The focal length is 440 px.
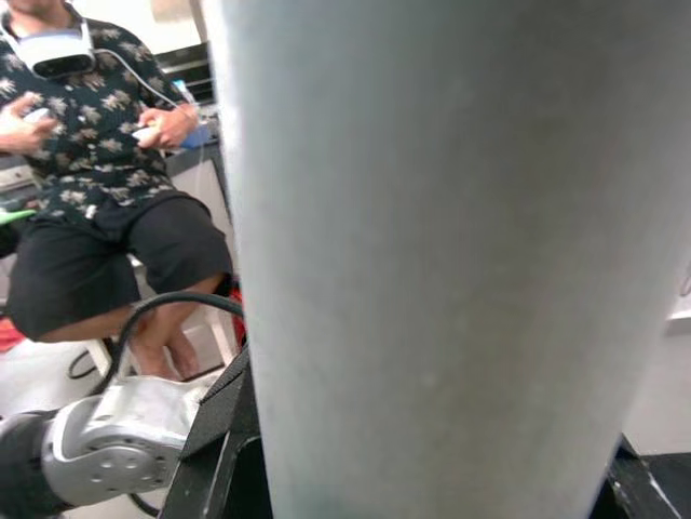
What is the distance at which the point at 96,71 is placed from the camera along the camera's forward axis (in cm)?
107.9

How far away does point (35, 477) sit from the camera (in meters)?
0.250

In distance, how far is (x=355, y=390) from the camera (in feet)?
0.169

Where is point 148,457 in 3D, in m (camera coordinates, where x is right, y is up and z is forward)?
(-0.112, -0.116, 0.248)

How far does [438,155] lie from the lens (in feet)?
0.136

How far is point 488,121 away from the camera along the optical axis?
0.132 feet

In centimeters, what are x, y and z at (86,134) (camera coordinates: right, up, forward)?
(-63.1, 29.5, 106.6)

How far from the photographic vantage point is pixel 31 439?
0.837 ft

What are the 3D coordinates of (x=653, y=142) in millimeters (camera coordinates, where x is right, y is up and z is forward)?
(30, 11, 41)

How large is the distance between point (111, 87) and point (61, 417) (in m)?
1.061

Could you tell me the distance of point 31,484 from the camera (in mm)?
251

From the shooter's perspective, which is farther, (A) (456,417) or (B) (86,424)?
(B) (86,424)

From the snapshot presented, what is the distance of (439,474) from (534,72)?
0.153 ft

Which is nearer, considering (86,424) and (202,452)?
(202,452)

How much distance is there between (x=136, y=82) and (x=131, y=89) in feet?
0.080

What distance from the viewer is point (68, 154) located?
1.065 meters

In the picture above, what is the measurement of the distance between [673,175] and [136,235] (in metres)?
1.116

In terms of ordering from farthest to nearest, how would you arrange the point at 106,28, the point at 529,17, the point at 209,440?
the point at 106,28 > the point at 209,440 > the point at 529,17

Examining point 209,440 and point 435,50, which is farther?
point 209,440

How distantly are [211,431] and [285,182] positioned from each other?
4.5 centimetres

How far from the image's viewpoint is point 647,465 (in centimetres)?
6.4

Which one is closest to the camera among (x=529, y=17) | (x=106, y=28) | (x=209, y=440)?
(x=529, y=17)
